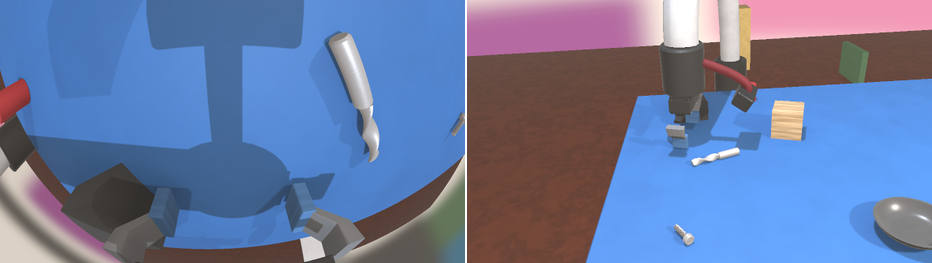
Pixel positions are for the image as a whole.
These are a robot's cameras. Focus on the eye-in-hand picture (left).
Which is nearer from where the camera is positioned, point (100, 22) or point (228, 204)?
point (100, 22)

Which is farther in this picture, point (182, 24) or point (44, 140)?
point (44, 140)

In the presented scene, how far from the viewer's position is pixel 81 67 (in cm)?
6.5

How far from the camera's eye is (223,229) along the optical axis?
14.0cm

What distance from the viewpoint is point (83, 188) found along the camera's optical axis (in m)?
0.106

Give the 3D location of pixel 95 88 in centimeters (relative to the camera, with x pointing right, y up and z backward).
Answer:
(-7.5, 2.4, -7.2)

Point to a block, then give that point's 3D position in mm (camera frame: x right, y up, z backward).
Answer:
(109,203), at (-73, -43, -79)

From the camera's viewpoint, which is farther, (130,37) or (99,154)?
(99,154)

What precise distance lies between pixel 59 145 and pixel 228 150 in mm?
152

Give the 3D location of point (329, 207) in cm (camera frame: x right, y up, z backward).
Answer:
(8.2, -6.4, -12.1)

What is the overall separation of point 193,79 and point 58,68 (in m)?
0.093

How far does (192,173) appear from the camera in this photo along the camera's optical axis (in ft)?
0.331

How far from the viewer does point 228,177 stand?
0.101m

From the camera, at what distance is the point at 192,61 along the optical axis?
0.217 ft

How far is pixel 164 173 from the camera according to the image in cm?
10.2

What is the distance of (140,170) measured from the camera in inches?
4.05

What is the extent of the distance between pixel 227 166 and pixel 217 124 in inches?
1.06

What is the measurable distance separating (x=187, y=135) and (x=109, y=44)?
0.061 metres
